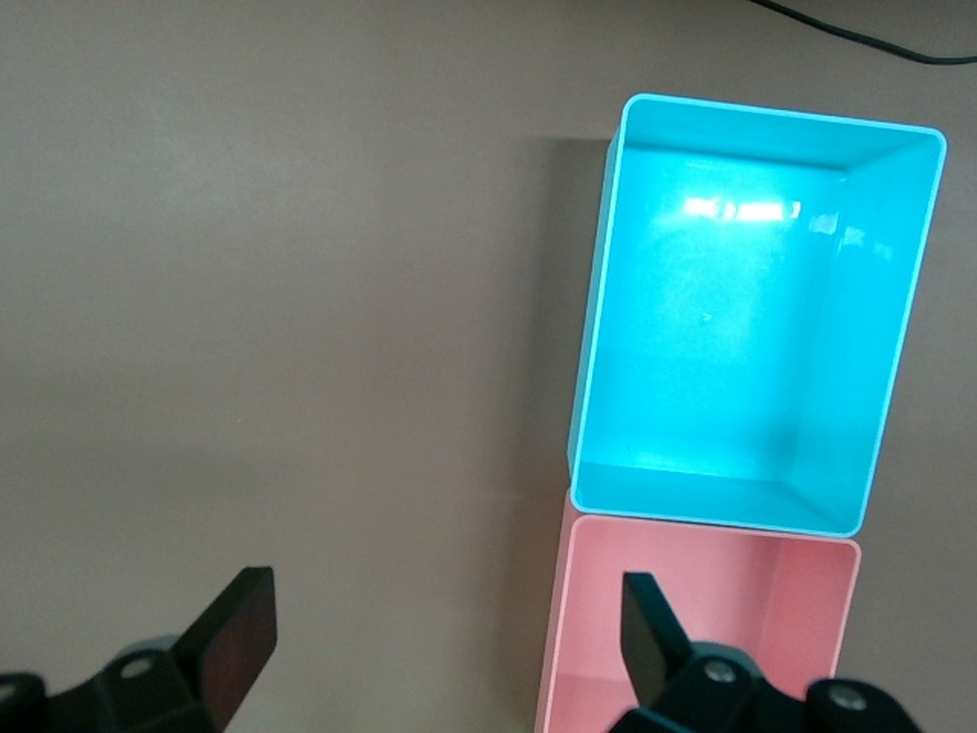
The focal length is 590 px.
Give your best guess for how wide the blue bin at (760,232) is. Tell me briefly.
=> Roughly 24.3 cm.
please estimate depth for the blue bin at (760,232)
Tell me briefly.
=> Roughly 53.9 cm.
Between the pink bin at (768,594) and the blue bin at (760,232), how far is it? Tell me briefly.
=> Roughly 35.9 cm in a straight line.
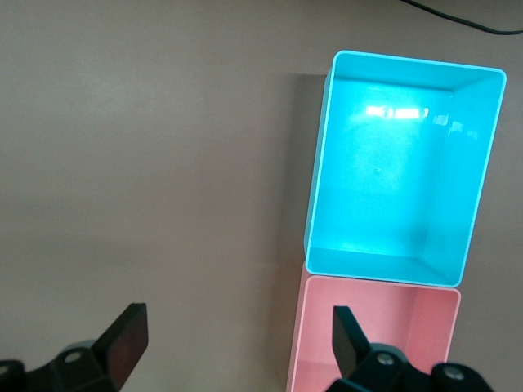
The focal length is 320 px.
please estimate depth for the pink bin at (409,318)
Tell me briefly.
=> Roughly 59.4 cm.
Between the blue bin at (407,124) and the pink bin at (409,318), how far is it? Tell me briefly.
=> Roughly 35.9 cm in a straight line.
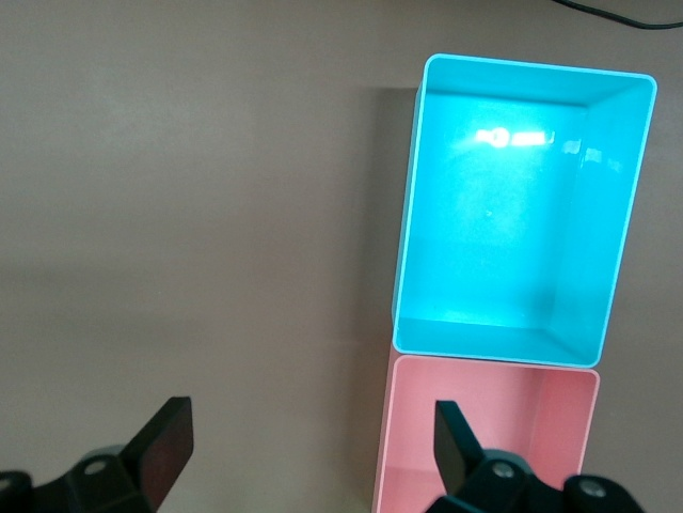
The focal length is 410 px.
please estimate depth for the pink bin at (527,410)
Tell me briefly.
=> Roughly 58.9 cm.
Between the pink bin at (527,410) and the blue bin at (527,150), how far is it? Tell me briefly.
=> Roughly 36.4 cm in a straight line.
